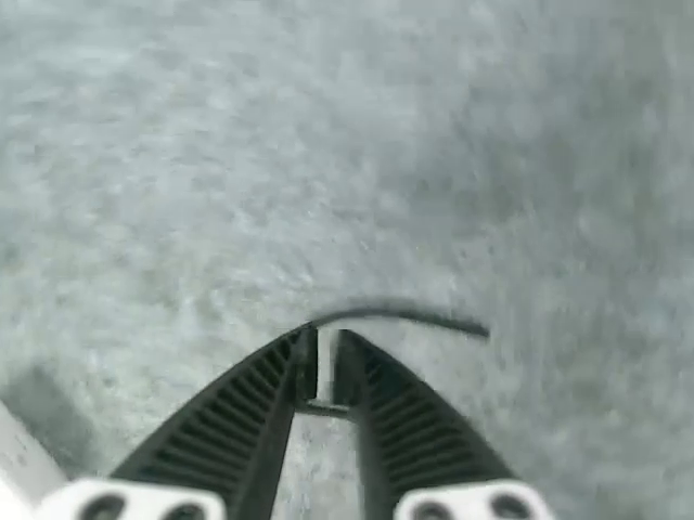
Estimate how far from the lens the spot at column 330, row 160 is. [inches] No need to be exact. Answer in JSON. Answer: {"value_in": 6}
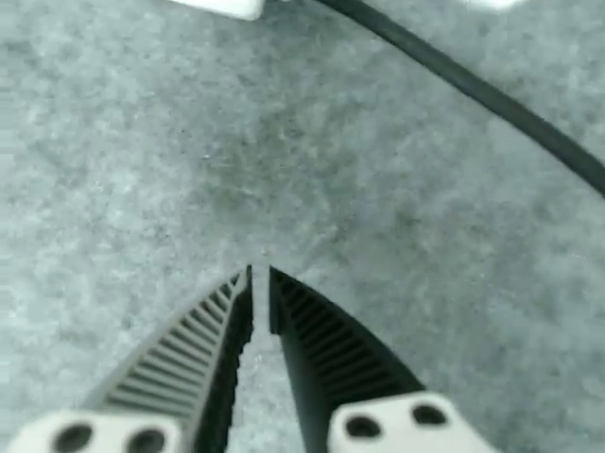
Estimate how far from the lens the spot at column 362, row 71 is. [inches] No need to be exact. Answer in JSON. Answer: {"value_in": 5}
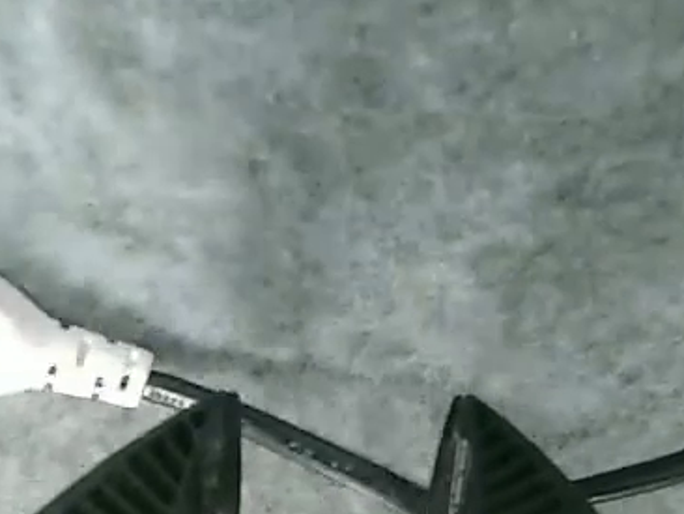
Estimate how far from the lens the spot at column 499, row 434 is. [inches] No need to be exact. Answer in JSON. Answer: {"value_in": 5}
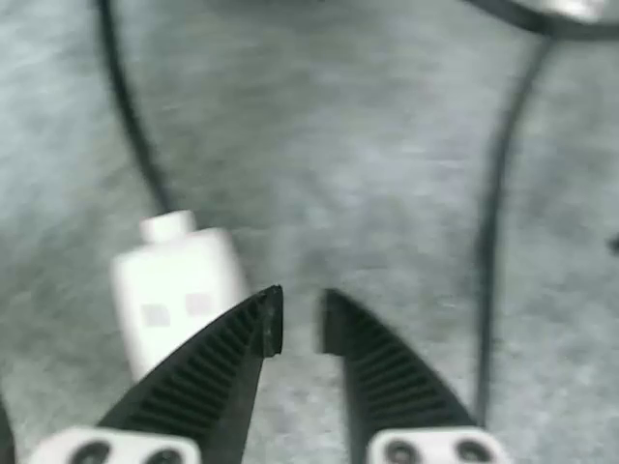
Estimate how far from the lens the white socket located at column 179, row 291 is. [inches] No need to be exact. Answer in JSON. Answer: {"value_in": 5}
